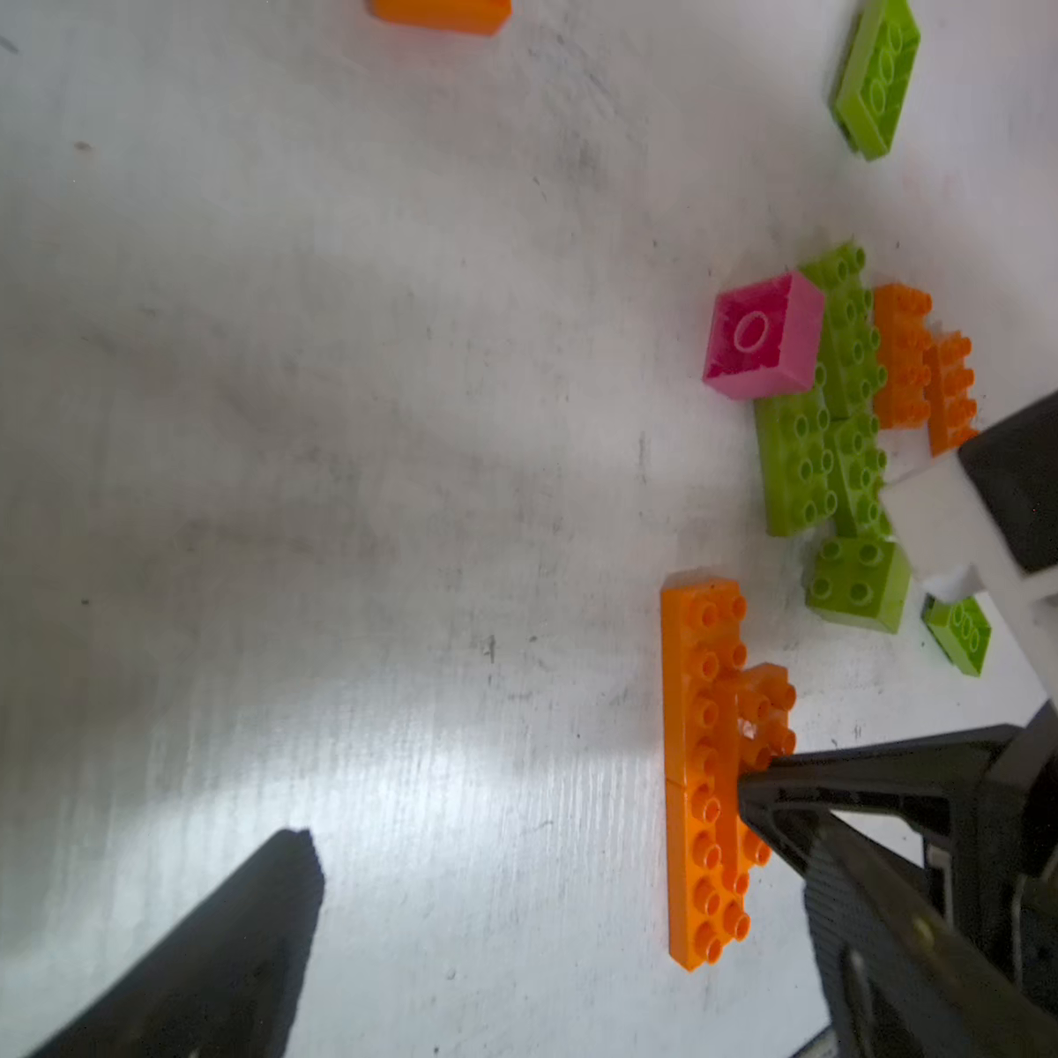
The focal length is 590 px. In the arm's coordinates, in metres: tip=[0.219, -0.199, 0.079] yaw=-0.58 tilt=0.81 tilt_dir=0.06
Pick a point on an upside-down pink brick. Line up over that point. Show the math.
Upside-down pink brick: pixel (765, 340)
Spot straight below the gripper: (392, 741)
Offset right in the image ≈ 0.116 m
Offset up in the image ≈ 0.106 m
Image right, in the arm's axes = (cos(yaw), sin(yaw)) = (cos(-0.58), sin(-0.58)) = (0.836, -0.548)
Image up, in the arm's axes = (-sin(yaw), cos(yaw)) = (0.548, 0.836)
Move = offset right × image right + offset up × image up = 0.116 × (0.836, -0.548) + 0.106 × (0.548, 0.836) = (0.155, 0.025) m
New position = tip + move = (0.219, -0.199) + (0.155, 0.025) = (0.374, -0.174) m
Length of the move = √(0.155² + 0.025²) = 0.157 m
Already lined up (within 0.02 m)? 0.157 ≥ 0.02, so no
